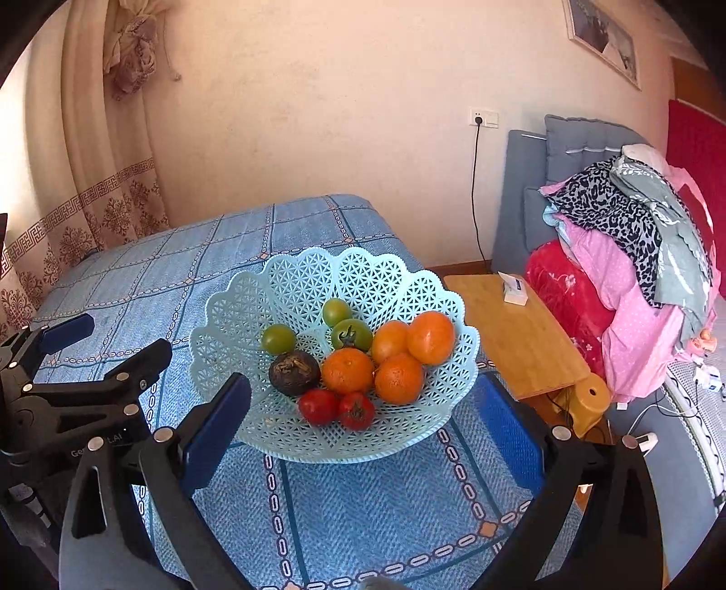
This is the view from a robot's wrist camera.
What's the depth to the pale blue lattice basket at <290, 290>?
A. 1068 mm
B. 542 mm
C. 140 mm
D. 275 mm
D.
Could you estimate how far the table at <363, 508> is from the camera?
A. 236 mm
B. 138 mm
B.
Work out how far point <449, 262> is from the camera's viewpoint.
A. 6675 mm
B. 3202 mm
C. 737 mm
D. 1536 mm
D.
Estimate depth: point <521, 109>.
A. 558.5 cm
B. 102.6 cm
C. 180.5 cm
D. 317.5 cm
B.
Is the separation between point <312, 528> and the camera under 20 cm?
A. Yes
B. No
A.
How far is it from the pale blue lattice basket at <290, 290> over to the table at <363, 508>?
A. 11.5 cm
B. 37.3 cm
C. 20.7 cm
C.
